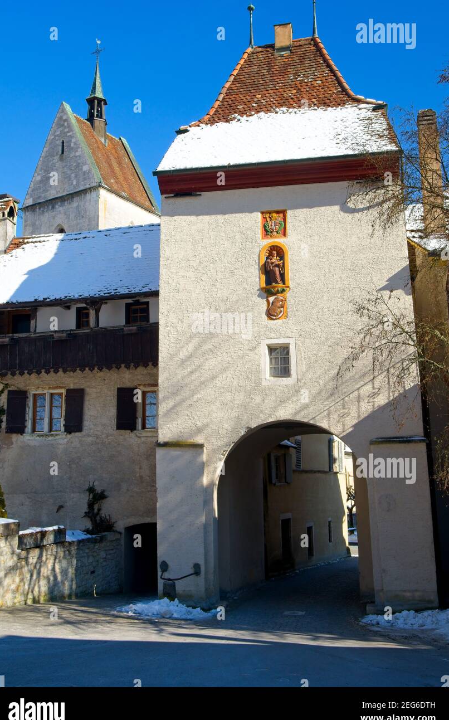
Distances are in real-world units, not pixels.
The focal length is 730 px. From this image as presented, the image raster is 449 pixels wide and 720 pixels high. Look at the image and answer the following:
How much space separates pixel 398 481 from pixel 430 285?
4689mm

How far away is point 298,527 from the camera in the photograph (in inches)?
1018

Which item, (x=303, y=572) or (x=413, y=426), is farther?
(x=303, y=572)

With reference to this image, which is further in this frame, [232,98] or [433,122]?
[232,98]

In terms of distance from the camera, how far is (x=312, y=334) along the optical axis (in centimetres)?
1511

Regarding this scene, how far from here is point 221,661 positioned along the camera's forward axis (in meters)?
9.09

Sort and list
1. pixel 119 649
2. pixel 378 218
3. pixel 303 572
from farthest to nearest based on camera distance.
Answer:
pixel 303 572, pixel 378 218, pixel 119 649

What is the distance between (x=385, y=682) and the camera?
8.00 m

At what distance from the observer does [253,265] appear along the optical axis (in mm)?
15632

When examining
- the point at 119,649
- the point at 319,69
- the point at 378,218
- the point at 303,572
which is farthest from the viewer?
the point at 303,572

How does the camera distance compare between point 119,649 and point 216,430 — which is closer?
point 119,649

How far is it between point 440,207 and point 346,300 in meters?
5.35

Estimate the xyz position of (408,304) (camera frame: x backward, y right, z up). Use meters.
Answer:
(-14.76, 3.72, 1.12)

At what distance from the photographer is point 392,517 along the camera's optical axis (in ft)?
45.8

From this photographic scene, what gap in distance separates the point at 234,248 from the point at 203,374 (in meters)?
2.84

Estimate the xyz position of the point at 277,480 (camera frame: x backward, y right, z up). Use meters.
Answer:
(-23.69, 1.70, -3.90)

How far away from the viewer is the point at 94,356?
20160 mm

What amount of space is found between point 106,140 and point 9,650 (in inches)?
1674

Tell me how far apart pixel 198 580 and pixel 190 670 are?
244 inches

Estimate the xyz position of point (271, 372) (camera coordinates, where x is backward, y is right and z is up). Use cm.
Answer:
(-1524, 97, -26)

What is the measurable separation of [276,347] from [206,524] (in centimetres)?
390

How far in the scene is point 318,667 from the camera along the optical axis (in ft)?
28.7

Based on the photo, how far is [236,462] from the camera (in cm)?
1777
